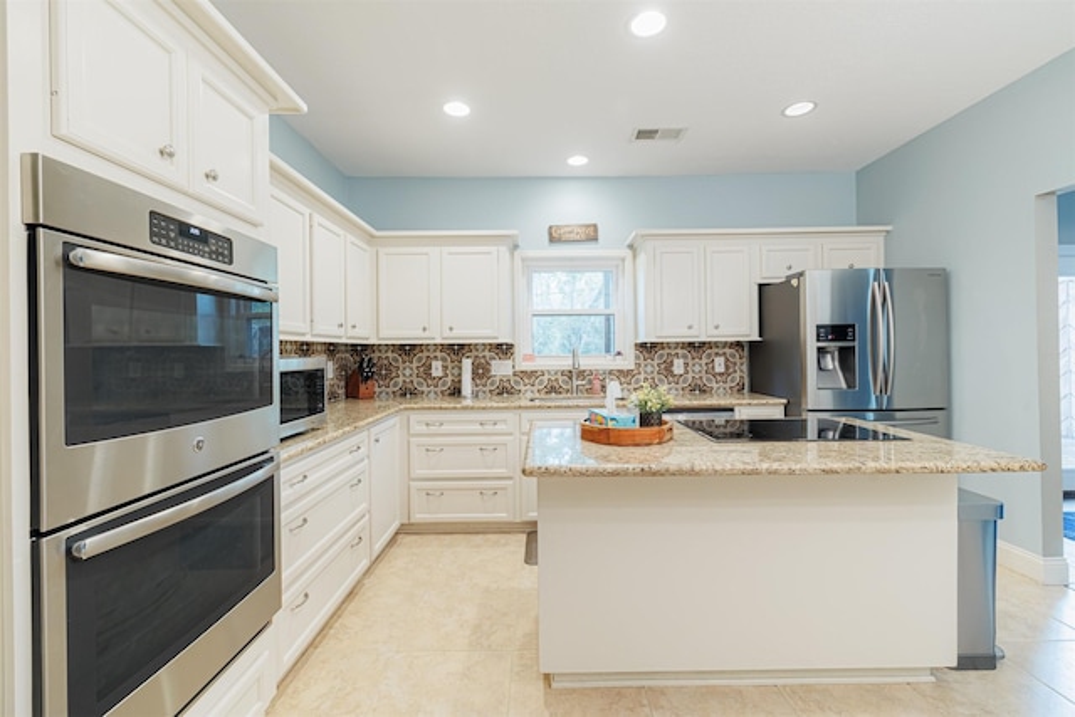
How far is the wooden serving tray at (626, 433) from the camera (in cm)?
189.8
